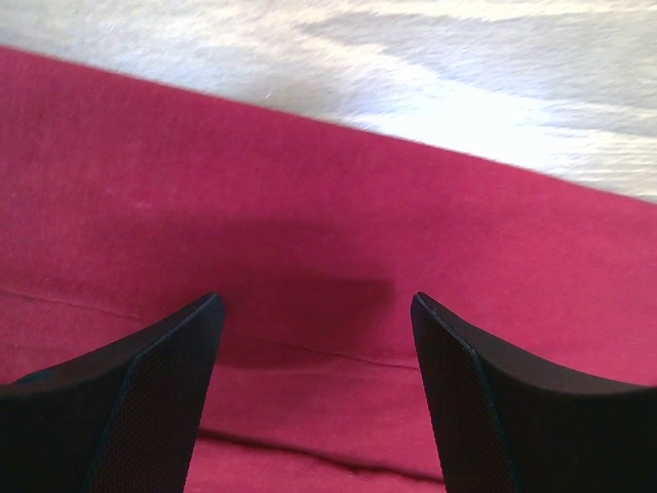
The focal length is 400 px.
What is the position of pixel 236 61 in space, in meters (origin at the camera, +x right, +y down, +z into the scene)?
(-0.032, -0.064, 0.135)

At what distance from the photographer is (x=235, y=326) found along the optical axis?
0.156m

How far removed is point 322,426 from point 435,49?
0.159 m

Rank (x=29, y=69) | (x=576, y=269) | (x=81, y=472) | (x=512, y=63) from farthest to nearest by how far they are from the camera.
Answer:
(x=576, y=269), (x=512, y=63), (x=29, y=69), (x=81, y=472)

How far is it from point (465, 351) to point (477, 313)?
0.299 feet

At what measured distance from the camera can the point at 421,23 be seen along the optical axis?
14.3cm

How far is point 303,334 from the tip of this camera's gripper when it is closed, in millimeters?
20

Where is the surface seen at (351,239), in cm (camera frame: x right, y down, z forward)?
(0.8, -0.5, 15.7)

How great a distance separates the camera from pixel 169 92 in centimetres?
13.3

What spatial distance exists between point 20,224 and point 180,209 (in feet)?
0.172

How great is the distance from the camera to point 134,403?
86 millimetres

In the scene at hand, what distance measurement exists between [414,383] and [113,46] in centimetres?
17.2

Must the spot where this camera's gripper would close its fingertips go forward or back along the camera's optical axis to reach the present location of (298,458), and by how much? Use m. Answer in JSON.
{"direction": "forward", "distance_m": 0.027}

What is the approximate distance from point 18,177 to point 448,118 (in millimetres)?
152

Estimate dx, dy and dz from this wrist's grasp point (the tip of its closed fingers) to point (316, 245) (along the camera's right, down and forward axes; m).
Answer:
(0.001, -0.021, 0.005)

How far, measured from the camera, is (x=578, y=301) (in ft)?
0.602

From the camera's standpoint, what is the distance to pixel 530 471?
0.211 feet

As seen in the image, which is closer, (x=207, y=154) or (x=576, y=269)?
(x=207, y=154)

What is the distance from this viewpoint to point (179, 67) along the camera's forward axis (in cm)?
13.3

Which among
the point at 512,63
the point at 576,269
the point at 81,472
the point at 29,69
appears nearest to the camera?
the point at 81,472

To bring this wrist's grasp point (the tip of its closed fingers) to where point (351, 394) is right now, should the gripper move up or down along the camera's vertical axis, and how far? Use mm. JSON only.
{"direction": "down", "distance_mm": 43}

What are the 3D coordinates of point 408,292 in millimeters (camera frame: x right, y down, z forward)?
(32, 17, 166)

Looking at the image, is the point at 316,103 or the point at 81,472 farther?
the point at 316,103

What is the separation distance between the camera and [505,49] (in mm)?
151

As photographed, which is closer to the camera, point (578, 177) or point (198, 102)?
point (198, 102)

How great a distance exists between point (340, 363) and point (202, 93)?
11.5 centimetres

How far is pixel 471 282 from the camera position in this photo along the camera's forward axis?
0.171 meters
